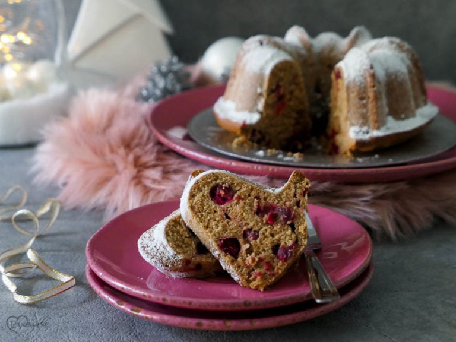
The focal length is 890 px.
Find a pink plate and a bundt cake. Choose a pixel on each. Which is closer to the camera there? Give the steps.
Pink plate: at (224, 317), depth: about 59.9 cm
Bundt cake: at (325, 92), depth: about 95.6 cm
Depths: 59.9 < 95.6
Closer: pink plate
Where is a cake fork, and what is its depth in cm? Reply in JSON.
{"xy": [317, 269], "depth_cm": 62.4}
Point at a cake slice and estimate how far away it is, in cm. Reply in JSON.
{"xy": [248, 224], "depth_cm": 63.3}
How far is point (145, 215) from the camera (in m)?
0.713
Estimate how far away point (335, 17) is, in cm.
126.0
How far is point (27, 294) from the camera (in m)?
0.679
